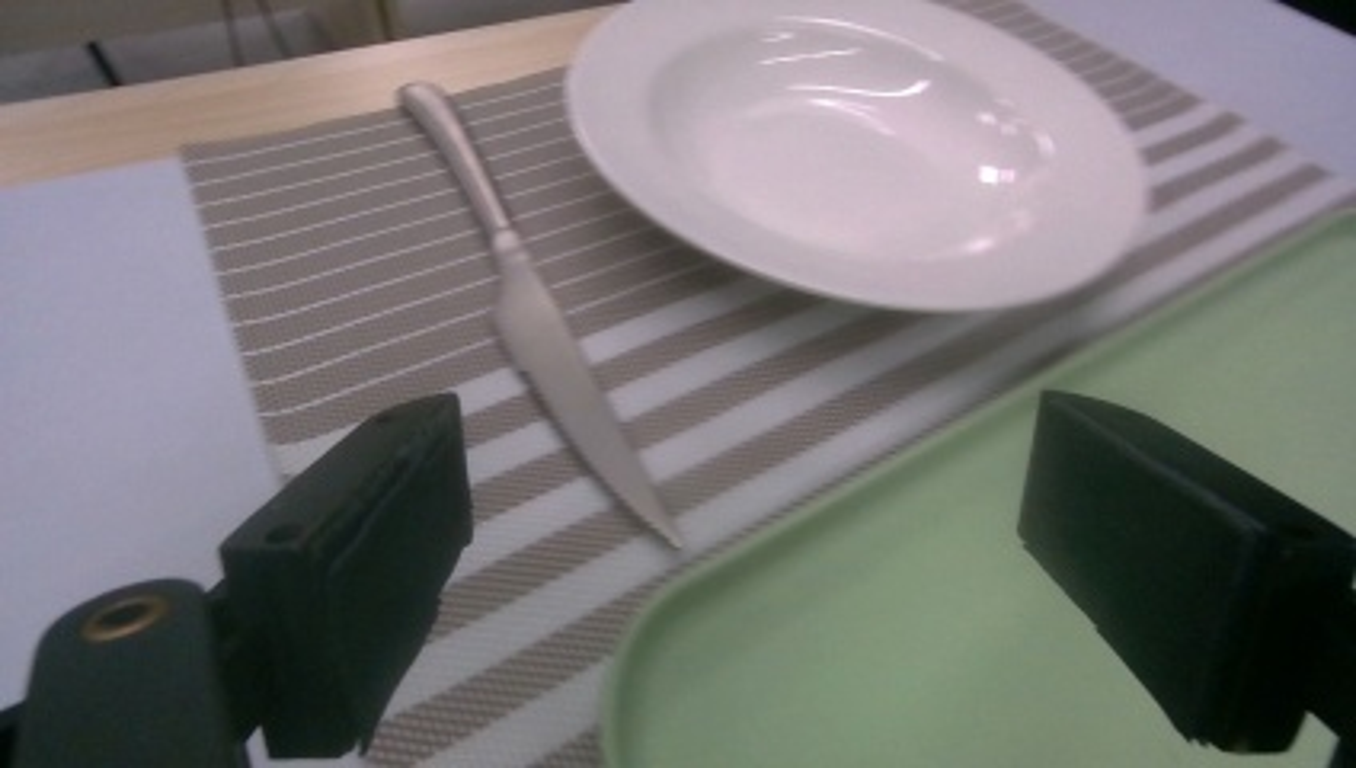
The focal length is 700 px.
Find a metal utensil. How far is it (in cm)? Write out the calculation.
Pixel: (529, 318)
Endpoints: (503, 336), (556, 308)
Span in pixels = sqrt((556 - 503)**2 + (336 - 308)**2) = 60 px
Actual span ~ 1.9 cm
Distance from the camera = focal length * actual span / span in pixels = 700 * 1.9 / 60 = 22.2 cm
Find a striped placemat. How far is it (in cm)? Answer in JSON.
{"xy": [775, 385], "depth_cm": 21.4}
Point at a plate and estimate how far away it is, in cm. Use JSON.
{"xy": [849, 139], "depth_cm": 29.7}
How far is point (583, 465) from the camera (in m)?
0.190
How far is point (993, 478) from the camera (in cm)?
19.8
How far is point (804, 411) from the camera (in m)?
0.210
